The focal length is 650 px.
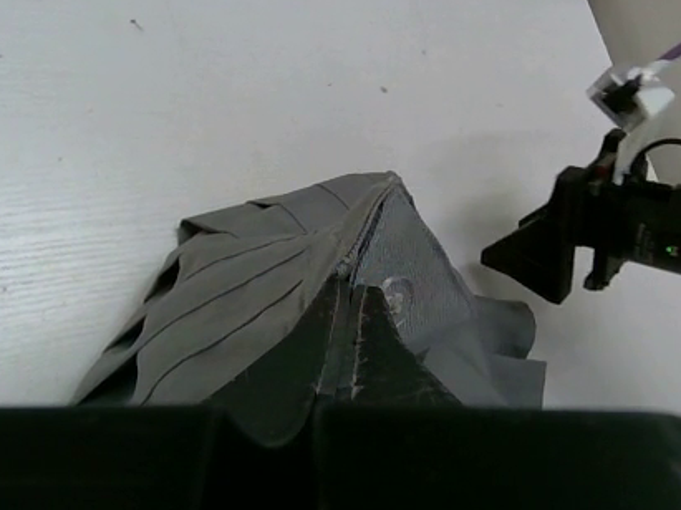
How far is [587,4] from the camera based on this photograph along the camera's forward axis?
783mm

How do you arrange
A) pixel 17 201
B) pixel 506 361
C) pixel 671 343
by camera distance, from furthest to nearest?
pixel 671 343 → pixel 506 361 → pixel 17 201

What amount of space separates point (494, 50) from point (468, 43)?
39 mm

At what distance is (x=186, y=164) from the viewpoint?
0.425m

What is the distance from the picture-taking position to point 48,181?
0.376 metres

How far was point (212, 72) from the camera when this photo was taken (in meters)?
0.456

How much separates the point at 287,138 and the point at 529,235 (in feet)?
0.634

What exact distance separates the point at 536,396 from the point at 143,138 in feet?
1.160

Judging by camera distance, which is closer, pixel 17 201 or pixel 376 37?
pixel 17 201

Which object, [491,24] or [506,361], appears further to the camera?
[491,24]

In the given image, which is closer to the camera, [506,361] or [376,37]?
[506,361]

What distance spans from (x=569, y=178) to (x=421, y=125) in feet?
0.517

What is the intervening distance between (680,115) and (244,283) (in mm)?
610

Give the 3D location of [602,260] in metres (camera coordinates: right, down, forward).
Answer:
(0.185, 0.004, 0.451)

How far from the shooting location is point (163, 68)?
434mm

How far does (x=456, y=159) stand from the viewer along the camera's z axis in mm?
567

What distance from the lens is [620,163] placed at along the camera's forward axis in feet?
1.413

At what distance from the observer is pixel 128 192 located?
0.399 m

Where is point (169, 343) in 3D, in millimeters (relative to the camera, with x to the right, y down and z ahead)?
(-90, 46, 351)

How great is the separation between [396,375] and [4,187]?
13.20 inches

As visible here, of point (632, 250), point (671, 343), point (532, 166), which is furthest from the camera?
point (671, 343)

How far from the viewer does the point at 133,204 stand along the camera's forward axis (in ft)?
1.310

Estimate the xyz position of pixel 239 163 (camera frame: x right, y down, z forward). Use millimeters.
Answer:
(-68, -63, 447)
